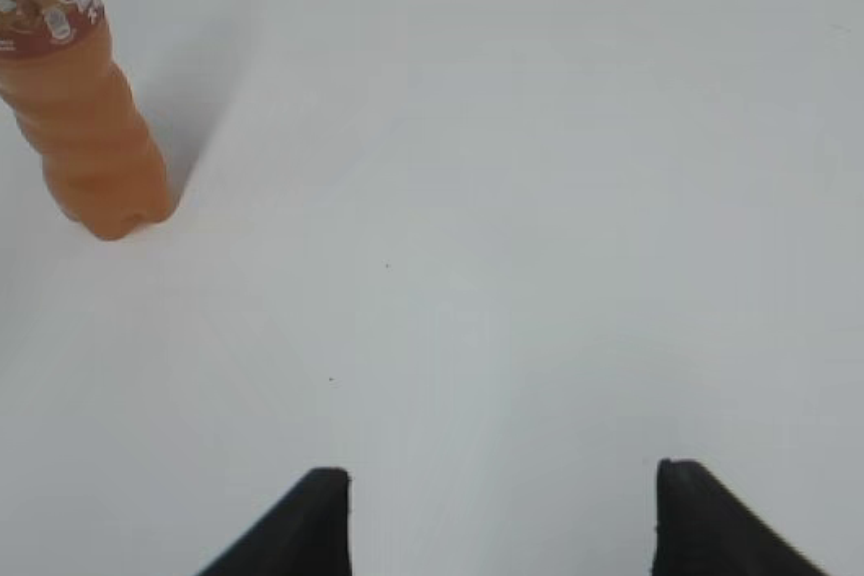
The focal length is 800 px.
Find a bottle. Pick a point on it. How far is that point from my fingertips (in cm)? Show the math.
Where the fingertips would meet: at (507, 528), depth ≈ 12.1 cm
Bottle: at (57, 75), depth ≈ 37.4 cm
Ahead = object depth − fingertip depth = 37.4 − 12.1 = 25.3 cm
Right of the fingertips ≈ -21.1 cm
Down from the fingertips ≈ -15.7 cm
Straight-line distance = √(ahead² + right² + down²) = √(25.3² + (-21.1)² + (-15.7)²) = 36.5 cm
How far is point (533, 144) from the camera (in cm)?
51.7
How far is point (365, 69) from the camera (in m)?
0.56
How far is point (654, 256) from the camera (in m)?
0.46
